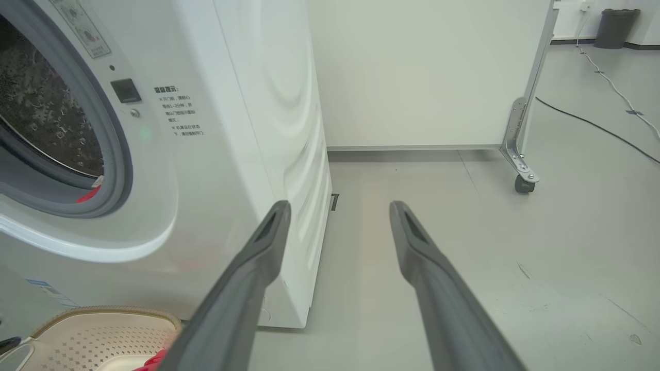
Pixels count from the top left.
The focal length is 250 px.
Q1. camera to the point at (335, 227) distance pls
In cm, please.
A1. 72.0

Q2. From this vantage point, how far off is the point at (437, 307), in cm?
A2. 6.6

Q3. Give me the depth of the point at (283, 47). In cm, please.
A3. 38.9

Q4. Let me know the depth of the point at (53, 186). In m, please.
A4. 0.383

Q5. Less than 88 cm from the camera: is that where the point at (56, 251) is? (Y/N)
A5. Y

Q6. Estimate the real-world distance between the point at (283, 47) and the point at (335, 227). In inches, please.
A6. 18.2

